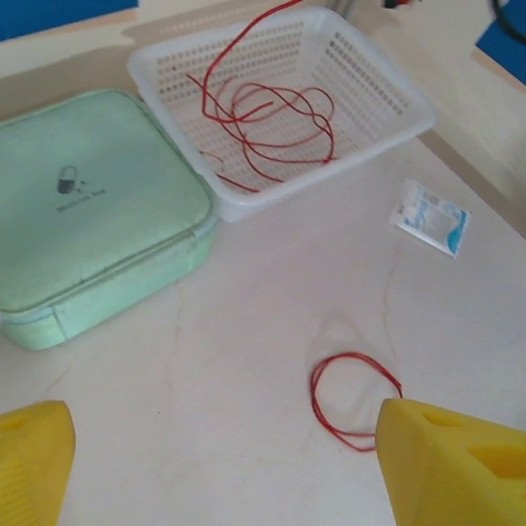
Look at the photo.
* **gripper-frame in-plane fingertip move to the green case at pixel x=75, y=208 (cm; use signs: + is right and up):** [-14.6, -6.6]
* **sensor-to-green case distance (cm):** 42.9
